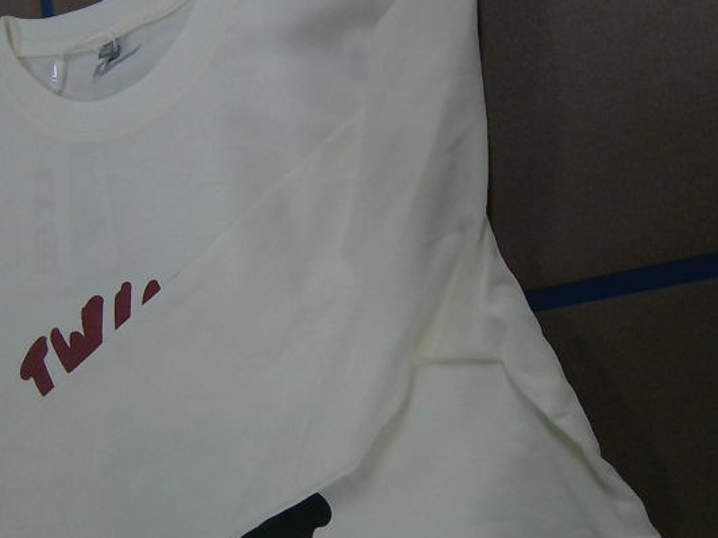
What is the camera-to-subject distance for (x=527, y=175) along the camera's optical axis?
286 millimetres

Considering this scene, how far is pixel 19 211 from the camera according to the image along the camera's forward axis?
1.358 feet

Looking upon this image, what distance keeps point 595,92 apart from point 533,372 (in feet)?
0.420

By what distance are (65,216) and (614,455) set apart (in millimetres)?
342

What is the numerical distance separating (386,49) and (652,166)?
141 mm

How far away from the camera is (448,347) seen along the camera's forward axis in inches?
11.30

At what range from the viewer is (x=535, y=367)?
10.55 inches

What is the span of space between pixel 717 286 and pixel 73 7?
0.407m

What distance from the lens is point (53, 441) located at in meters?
0.392

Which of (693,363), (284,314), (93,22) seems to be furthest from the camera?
(93,22)

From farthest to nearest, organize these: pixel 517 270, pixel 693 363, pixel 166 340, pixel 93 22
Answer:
pixel 93 22 → pixel 166 340 → pixel 517 270 → pixel 693 363

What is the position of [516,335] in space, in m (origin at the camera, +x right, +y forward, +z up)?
(0.069, 0.273, -0.029)

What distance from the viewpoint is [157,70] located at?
0.376m

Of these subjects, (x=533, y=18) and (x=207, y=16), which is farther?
(x=207, y=16)

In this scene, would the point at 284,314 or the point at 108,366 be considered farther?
the point at 108,366

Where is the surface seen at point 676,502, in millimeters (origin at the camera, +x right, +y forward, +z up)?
(131, 258, -96)

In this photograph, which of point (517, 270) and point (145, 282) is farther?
point (145, 282)

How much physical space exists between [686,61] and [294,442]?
25.6 cm

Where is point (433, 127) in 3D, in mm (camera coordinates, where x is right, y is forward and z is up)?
(37, 304, 70)

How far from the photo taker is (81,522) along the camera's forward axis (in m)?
0.381

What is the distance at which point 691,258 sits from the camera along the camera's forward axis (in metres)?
0.259

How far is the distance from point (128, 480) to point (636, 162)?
321mm

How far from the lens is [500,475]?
0.280m
